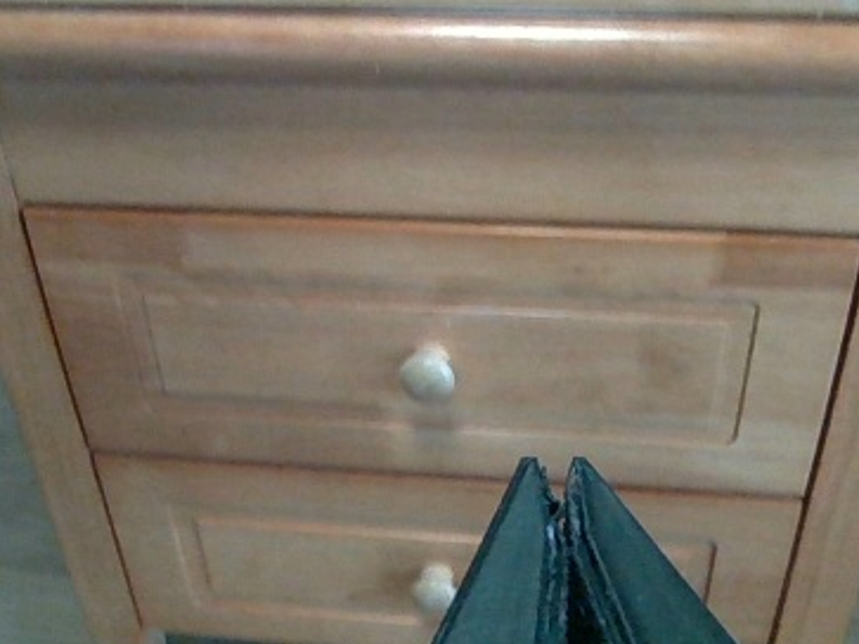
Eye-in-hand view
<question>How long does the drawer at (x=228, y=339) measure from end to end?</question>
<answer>~14.5 inches</answer>
